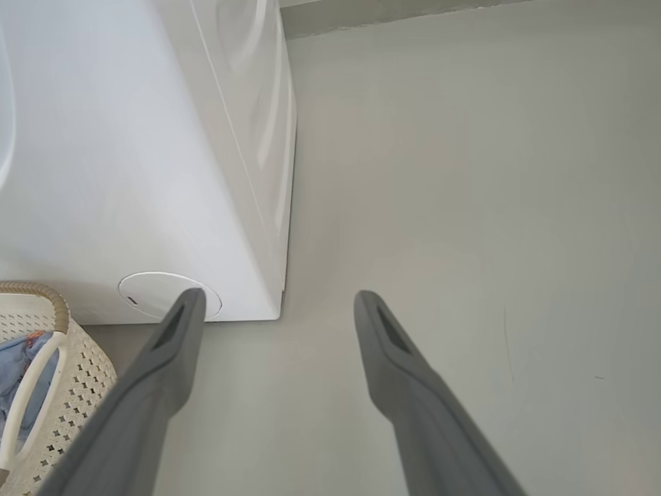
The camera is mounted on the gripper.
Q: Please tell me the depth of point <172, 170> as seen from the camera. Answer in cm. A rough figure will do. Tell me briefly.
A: Point <172, 170> sits 24 cm from the camera.
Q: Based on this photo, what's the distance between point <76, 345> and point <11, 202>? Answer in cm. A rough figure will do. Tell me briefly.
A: The 3D distance between point <76, 345> and point <11, 202> comes to 14 cm.
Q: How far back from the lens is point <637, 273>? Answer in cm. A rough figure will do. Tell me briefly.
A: Point <637, 273> has a depth from the camera of 44 cm.
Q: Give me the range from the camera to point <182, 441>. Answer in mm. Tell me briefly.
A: The camera sees point <182, 441> at a depth of 369 mm.
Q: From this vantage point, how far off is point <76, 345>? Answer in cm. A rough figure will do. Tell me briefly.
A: Point <76, 345> appears at a camera distance of 31 cm.
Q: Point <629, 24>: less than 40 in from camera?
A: yes
